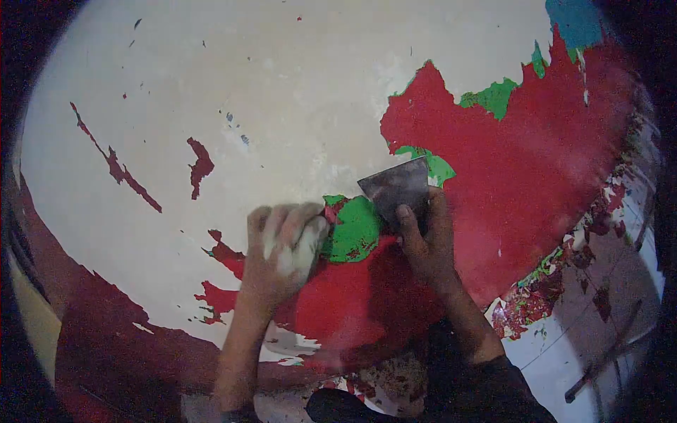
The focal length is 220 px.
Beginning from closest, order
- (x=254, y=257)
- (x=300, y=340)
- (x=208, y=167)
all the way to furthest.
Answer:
1. (x=208, y=167)
2. (x=254, y=257)
3. (x=300, y=340)

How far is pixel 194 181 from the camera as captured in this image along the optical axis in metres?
0.184

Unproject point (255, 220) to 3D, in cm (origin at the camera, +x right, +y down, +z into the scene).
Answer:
(-8.2, 0.0, 20.4)

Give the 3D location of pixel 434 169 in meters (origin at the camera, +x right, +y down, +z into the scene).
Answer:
(0.112, -0.060, 0.234)

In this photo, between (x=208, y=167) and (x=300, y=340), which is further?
(x=300, y=340)

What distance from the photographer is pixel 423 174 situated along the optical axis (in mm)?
210

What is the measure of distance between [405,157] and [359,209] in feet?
0.257

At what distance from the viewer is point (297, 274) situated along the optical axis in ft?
0.666

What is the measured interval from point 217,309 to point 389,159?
0.367 m

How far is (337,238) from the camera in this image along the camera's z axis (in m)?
0.272

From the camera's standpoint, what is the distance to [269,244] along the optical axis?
0.200 meters

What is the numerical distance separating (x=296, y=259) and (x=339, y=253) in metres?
0.100

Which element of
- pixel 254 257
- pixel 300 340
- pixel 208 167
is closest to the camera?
pixel 208 167

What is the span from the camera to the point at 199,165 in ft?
0.577

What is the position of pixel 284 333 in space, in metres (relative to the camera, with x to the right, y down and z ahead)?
(-0.116, 0.242, 0.409)

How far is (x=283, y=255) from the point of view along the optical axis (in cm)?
19.6

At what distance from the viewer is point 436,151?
22.2 cm

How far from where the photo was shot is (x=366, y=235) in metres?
0.277

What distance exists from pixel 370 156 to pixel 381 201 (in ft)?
0.169

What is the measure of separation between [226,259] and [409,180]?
0.241 meters

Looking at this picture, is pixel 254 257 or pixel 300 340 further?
pixel 300 340

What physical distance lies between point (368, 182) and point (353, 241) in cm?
9.2
